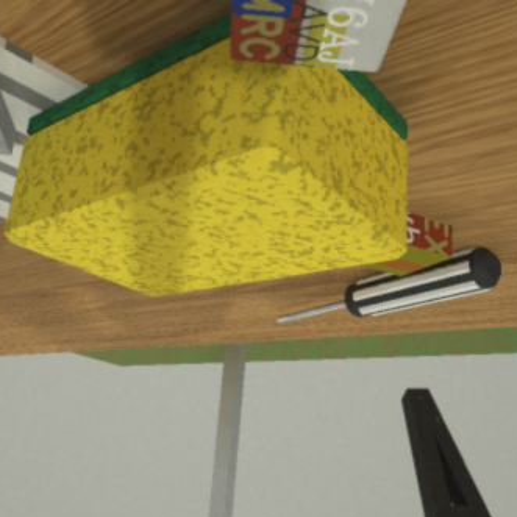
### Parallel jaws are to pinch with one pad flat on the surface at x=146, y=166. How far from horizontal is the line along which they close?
~0°

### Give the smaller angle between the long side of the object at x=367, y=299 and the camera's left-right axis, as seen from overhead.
~54°

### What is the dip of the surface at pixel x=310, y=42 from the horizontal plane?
~0°

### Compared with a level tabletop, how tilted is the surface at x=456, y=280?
~52°

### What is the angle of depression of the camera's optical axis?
~20°

